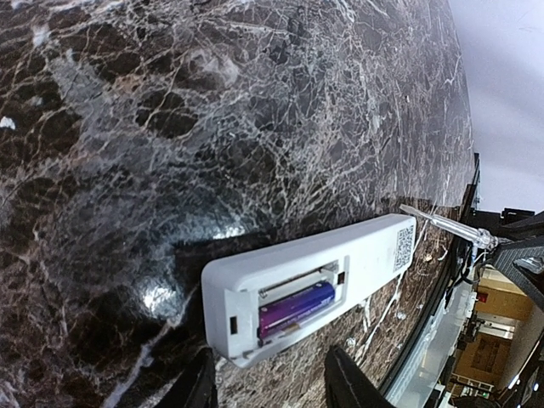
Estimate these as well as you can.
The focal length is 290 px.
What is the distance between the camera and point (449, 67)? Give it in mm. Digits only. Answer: 314
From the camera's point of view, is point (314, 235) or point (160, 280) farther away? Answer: point (314, 235)
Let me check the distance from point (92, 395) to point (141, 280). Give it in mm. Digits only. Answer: 46
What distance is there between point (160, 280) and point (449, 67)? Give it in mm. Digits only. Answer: 423
